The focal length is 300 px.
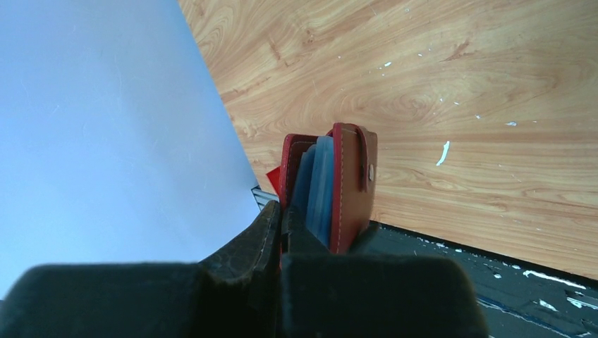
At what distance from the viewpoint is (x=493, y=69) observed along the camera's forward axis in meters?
0.230

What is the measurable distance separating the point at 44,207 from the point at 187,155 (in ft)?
1.014

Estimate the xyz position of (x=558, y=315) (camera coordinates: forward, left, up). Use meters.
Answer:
(0.280, -0.245, -0.138)

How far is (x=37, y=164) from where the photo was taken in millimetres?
616

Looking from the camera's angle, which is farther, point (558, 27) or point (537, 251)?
point (537, 251)

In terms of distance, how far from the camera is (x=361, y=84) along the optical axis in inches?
13.68

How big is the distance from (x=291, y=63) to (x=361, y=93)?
136 mm

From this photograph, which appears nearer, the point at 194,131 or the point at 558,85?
the point at 558,85

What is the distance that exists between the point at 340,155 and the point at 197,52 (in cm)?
73.3

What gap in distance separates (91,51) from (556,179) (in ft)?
2.664

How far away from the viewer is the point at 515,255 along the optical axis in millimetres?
287

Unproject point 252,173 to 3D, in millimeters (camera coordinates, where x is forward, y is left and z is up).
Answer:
(851, 121, -17)

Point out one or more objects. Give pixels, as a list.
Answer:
- card holder (352, 183)

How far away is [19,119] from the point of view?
59.9 cm

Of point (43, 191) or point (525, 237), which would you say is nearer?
point (525, 237)

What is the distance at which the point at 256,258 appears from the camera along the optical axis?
0.077 metres

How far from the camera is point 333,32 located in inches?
13.54

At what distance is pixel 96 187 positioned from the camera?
26.36 inches
